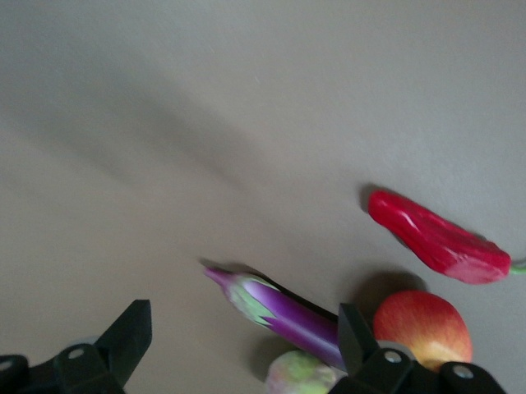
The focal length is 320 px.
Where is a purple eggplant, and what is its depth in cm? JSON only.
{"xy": [255, 297], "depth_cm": 28.8}
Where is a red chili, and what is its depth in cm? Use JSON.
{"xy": [452, 250], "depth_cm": 25.8}
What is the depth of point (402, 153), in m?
0.271
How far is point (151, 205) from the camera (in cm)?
29.5
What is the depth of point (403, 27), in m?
0.240
